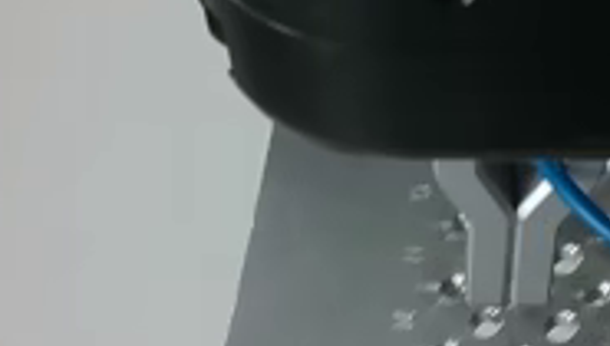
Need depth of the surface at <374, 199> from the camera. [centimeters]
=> 29.3 cm
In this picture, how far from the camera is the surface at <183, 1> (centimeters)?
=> 35.6 cm
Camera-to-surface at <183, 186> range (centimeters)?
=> 31.6 cm
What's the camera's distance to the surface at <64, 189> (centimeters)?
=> 32.7 cm
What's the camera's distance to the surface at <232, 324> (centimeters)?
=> 28.4 cm
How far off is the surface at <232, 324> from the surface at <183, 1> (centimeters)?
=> 12.6 cm
